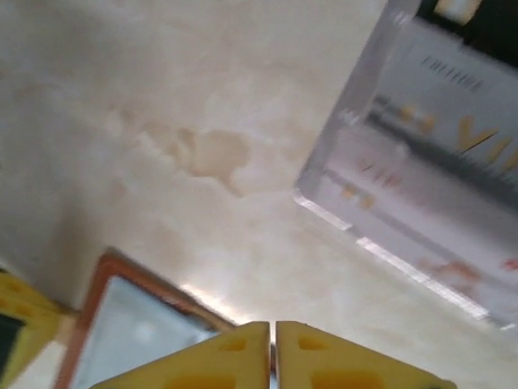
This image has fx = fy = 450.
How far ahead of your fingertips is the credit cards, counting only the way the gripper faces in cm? 6.3
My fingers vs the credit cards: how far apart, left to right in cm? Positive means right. +5.9
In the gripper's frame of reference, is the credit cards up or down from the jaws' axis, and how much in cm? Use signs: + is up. +1.2
